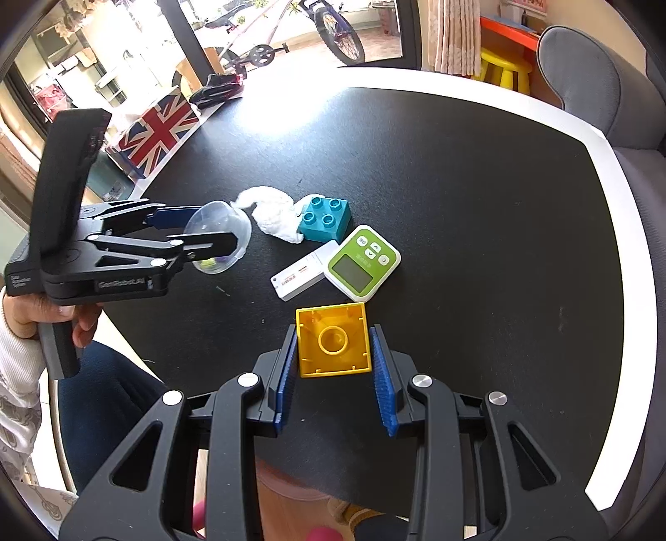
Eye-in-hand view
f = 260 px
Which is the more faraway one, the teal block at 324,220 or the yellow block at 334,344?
The teal block
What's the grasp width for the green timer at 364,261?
3.8 cm
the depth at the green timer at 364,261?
17.5 cm
